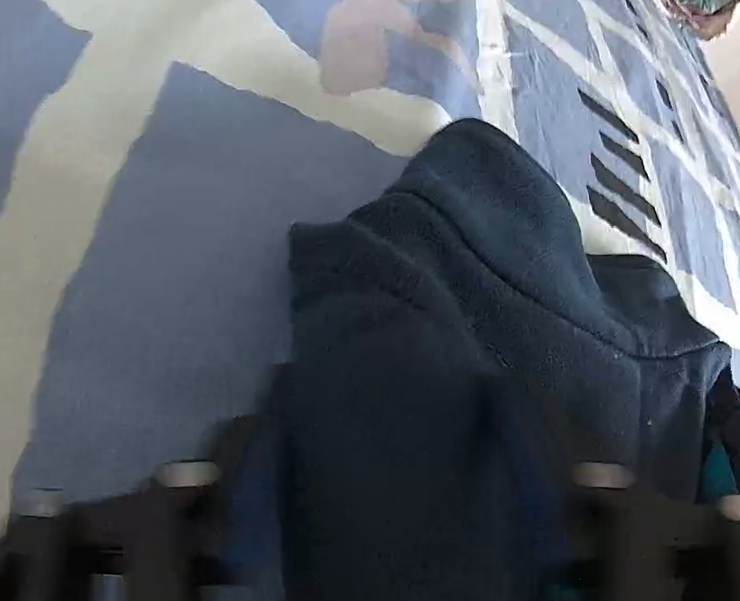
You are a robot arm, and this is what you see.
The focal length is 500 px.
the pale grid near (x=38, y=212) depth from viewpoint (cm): 10.5
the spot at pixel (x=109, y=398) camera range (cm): 10.3
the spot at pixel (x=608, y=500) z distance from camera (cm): 6.8
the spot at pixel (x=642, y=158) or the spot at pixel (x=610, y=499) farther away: spot at pixel (x=642, y=158)
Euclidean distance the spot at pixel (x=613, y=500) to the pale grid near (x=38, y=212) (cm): 13.5
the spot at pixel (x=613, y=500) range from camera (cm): 6.8
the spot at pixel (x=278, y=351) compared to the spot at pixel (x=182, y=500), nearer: spot at pixel (x=182, y=500)
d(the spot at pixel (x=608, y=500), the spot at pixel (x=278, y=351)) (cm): 8.8
